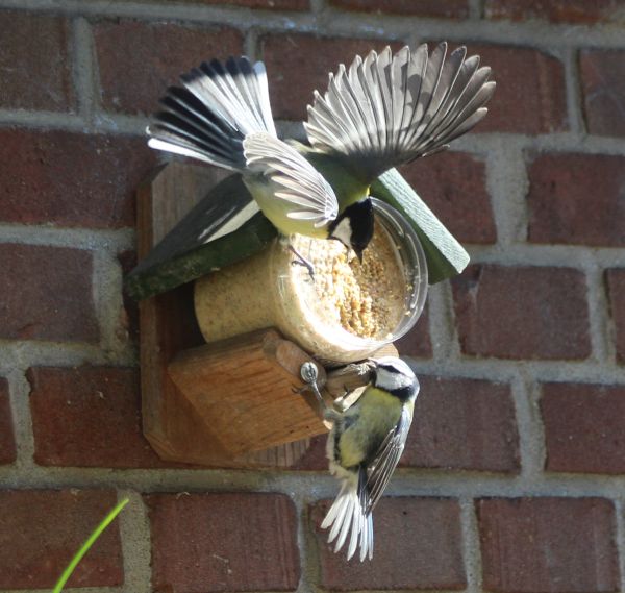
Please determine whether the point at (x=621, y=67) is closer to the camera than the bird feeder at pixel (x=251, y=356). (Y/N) N
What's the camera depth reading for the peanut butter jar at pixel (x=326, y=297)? 4 feet
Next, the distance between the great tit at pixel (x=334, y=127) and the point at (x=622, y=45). 1 foot
